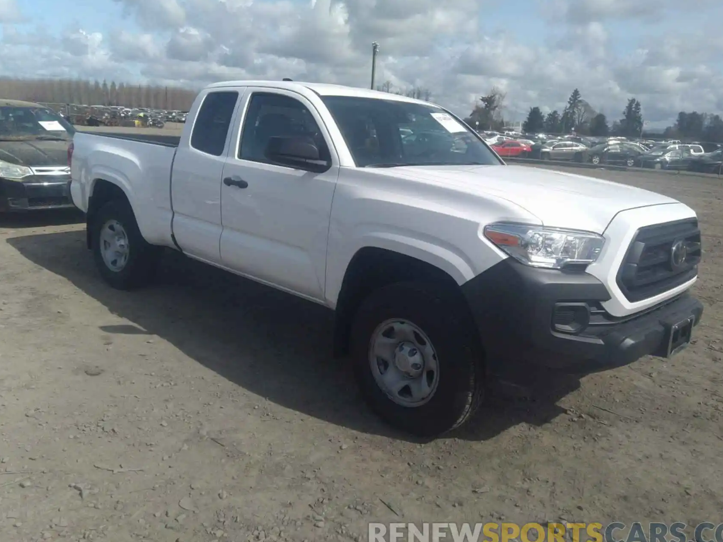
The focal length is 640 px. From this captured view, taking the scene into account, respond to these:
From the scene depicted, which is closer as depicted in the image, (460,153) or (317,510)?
(317,510)

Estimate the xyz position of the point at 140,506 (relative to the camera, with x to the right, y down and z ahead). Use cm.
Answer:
(-104, 111, 307)

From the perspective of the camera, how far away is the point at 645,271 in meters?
3.44

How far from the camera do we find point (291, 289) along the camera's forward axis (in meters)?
4.49

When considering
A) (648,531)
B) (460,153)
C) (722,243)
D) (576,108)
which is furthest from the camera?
(576,108)

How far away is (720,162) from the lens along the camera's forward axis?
33.1m

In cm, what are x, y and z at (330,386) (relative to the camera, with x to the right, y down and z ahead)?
(-21, 80, 446)

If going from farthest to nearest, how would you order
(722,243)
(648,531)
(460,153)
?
(722,243)
(460,153)
(648,531)

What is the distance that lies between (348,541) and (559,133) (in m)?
67.5

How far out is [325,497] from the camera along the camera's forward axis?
3.19 m

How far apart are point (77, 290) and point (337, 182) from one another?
356 cm

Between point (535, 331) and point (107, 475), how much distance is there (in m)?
2.27

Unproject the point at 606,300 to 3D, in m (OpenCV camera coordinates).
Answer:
(1.24, 0.15, 3.21)

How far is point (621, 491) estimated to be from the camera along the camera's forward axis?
130 inches

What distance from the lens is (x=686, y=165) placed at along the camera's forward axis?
3529cm

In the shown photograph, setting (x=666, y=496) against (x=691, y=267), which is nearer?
(x=666, y=496)

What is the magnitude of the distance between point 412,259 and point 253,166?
164 centimetres

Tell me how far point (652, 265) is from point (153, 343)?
143 inches

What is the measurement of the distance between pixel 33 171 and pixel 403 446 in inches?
284

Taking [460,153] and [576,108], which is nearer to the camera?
[460,153]

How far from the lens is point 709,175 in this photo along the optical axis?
32.3 meters

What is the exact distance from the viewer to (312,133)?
4.40 metres

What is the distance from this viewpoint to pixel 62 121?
10422 mm
